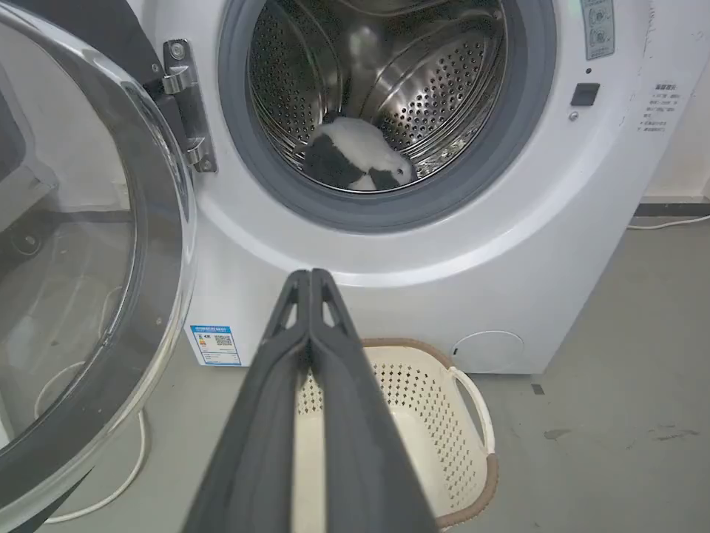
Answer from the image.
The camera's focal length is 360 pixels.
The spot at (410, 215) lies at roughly 46.8 cm from the camera.
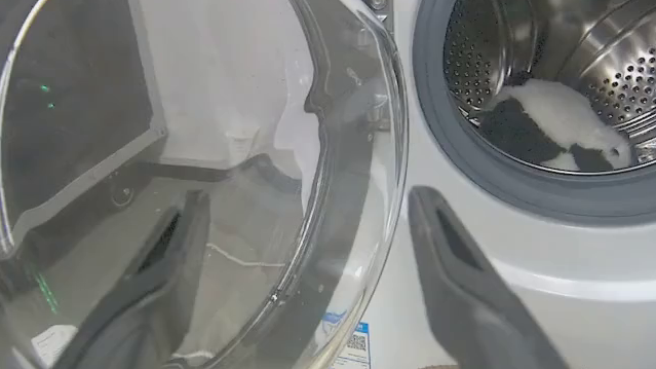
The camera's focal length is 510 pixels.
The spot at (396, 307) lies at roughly 62.4 cm from the camera.
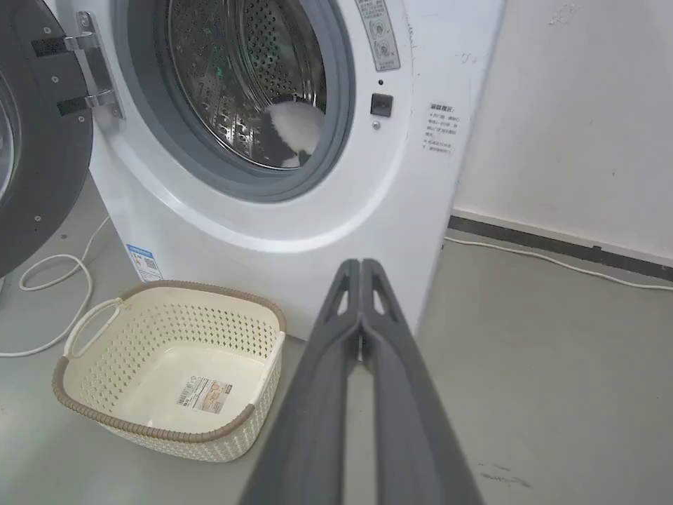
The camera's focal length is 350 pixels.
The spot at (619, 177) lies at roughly 74.9 cm from the camera.
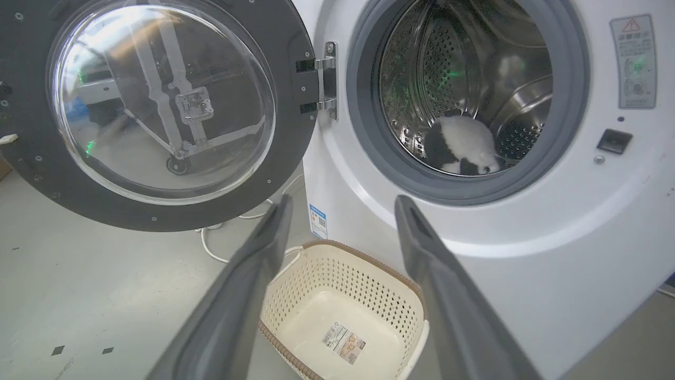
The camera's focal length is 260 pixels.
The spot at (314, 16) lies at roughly 44.0 cm from the camera.
